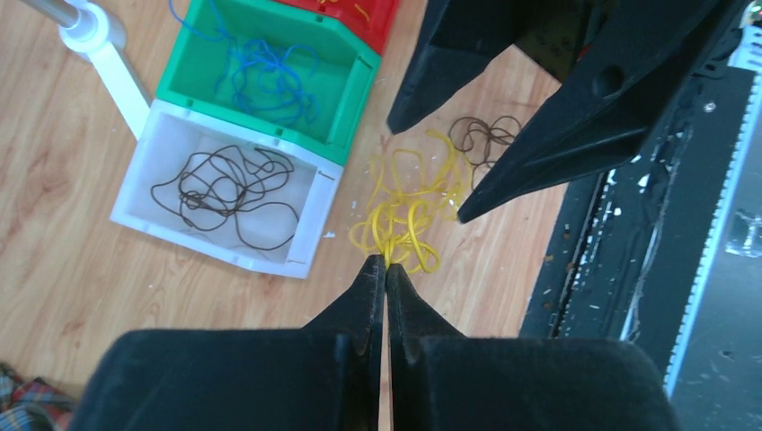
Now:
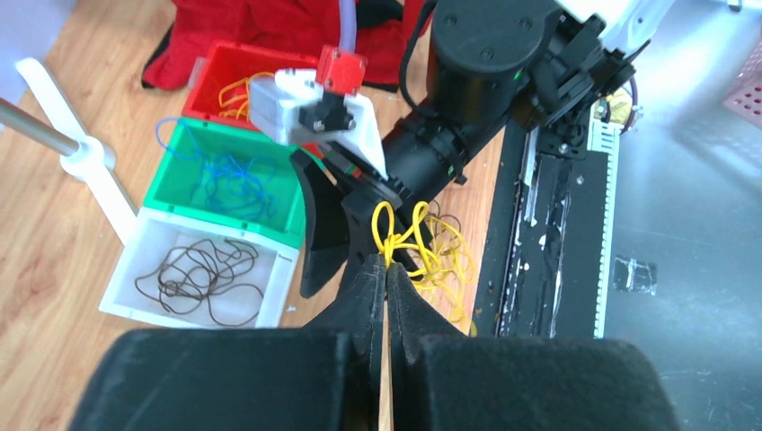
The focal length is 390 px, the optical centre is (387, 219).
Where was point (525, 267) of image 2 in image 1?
[615, 212]
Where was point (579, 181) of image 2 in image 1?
[707, 109]
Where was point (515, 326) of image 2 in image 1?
[592, 280]
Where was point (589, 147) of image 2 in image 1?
[732, 62]
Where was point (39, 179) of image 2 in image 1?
[39, 54]
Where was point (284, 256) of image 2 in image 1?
[325, 173]
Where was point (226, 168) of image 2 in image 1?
[258, 56]
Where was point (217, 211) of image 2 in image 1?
[245, 111]
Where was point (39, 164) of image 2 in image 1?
[38, 36]
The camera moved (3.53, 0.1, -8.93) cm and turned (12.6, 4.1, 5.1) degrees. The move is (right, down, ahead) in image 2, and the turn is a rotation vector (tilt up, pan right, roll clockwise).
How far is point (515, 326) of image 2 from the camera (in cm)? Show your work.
In image 1: (592, 280)
Lens distortion: small
Without the rotation = (592, 280) rotated by (-12.6, -4.1, -5.1) degrees = (576, 350)
Parallax in x = 576 - 515 = 61 px
Pixels from centre = 576 - 387 = 189 px
Depth = (focal length * move right - pixels from centre * move ahead) / parallax = (390 * 3.53 - 189 * (-8.93)) / 61 = (1376.7 - (-1687.77)) / 61 = 3064.47 / 61 = 50.2 cm
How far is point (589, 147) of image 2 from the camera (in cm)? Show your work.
In image 1: (732, 62)
Lens distortion: small
Without the rotation = (732, 62) rotated by (-12.6, -4.1, -5.1) degrees = (656, 136)
Parallax in x = 656 - 589 = 67 px
Pixels from centre = 656 - 387 = 269 px
Depth = (focal length * move right - pixels from centre * move ahead) / parallax = (390 * 3.53 - 269 * (-8.93)) / 67 = (1376.7 - (-2402.17)) / 67 = 3778.87 / 67 = 56.4 cm
